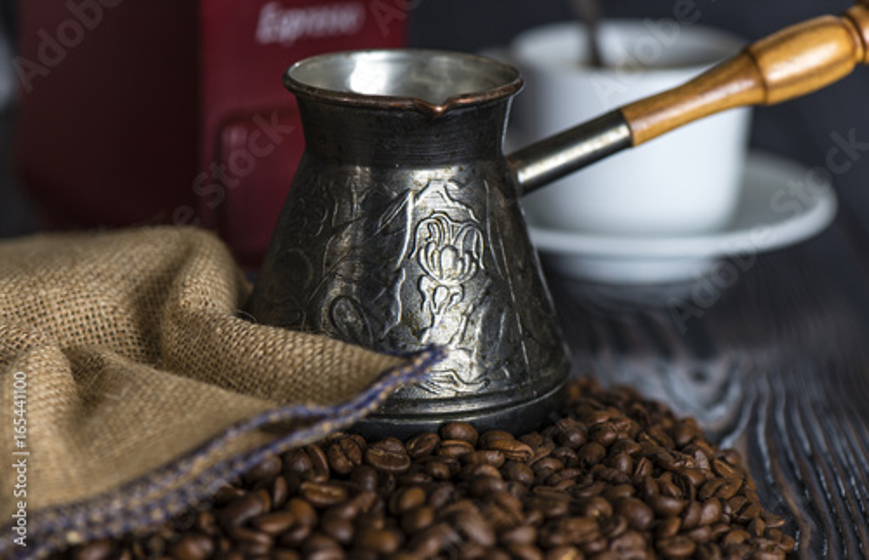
Looking at the white ceramic cup, how wide is it? -> 104 millimetres, roughly.
Which of the pot rim and the white saucer is at the front, depth-wise? -> The pot rim sits closer.
What's your best estimate of how long the pot rim is? -> 74 millimetres or so.
What is the depth value of the white ceramic cup? -> 678 millimetres from the camera.
